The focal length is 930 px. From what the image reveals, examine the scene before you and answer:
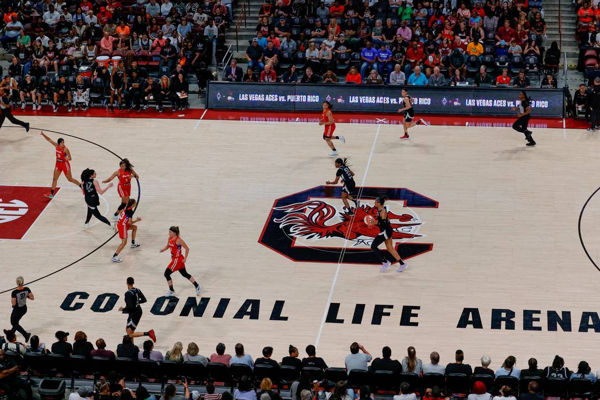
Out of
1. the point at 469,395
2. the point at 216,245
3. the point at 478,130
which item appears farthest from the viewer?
the point at 478,130

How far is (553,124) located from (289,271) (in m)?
12.3

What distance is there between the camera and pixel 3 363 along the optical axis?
15.6 meters

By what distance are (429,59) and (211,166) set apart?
30.5 ft

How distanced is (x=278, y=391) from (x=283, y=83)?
667 inches

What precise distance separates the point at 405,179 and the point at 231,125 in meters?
6.93

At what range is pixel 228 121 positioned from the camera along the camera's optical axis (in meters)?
30.1

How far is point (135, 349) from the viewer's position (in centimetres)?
1633

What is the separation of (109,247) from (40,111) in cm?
1072

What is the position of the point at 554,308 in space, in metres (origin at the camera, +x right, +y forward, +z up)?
(5.29, 19.27, -2.24)

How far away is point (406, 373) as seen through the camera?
15.3 m

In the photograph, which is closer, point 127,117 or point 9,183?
point 9,183

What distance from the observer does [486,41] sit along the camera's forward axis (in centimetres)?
3285

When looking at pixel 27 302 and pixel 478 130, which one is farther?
pixel 478 130

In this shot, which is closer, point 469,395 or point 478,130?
point 469,395

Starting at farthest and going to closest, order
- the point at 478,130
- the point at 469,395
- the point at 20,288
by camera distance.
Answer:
the point at 478,130 > the point at 20,288 > the point at 469,395

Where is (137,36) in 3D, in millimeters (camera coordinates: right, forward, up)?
(-6045, 34473, 6097)

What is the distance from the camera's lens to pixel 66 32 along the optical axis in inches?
1395

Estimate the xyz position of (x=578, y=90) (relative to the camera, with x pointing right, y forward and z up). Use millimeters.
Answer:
(8811, 29295, 3450)

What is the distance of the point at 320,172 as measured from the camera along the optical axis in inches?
1021

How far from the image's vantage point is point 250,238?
22546 mm

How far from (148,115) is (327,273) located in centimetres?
1219

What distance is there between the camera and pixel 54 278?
2087 centimetres
